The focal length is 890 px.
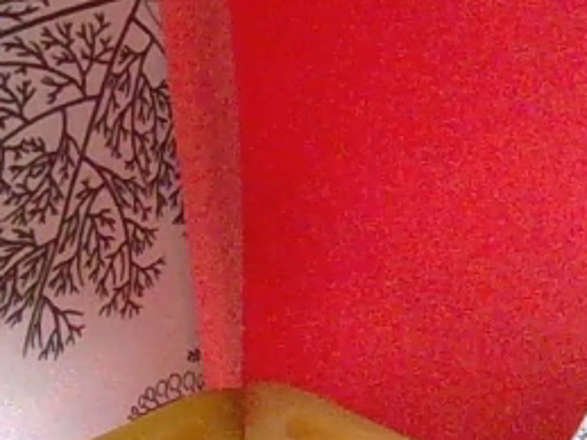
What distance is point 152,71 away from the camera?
115 mm

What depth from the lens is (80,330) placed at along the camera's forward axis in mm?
117

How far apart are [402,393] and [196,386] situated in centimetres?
3.0

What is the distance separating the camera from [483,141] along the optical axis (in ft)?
0.404

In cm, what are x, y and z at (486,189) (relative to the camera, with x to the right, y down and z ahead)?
(2.7, -0.5, 12.5)

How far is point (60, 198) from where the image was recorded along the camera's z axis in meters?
0.110

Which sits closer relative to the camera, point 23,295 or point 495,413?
point 23,295

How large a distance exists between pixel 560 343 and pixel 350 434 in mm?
67

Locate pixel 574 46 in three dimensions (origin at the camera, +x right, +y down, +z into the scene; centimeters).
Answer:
(3.8, -2.4, 12.2)

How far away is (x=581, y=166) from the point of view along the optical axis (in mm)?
129

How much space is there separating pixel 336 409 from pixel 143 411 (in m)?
0.049

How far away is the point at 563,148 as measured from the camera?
0.127 m

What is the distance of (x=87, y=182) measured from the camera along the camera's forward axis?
0.112 meters

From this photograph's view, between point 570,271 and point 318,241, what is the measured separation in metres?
0.040

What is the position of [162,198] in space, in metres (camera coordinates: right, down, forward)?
(-0.018, -0.003, 0.121)

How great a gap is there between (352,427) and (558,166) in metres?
0.061

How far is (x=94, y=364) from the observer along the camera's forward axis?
0.120 metres

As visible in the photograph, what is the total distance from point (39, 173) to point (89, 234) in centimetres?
1.1

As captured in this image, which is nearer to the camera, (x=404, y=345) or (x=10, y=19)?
(x=10, y=19)

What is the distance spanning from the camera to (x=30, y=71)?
0.337 feet

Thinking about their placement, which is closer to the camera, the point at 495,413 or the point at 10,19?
the point at 10,19
